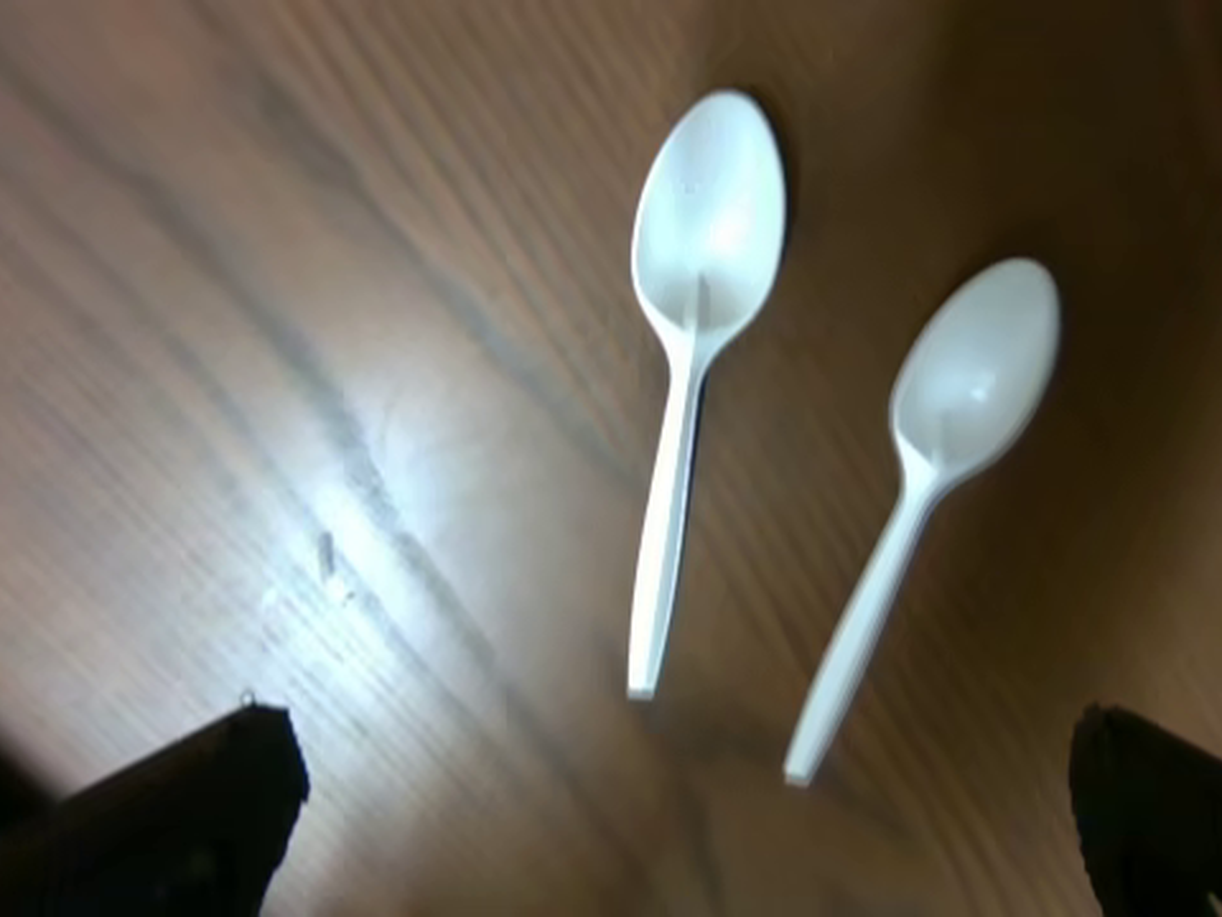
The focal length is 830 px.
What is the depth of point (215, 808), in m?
0.084
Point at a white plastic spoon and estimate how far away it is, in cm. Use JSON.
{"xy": [706, 250], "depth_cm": 20.9}
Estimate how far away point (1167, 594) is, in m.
0.254
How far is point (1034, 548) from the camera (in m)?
0.247
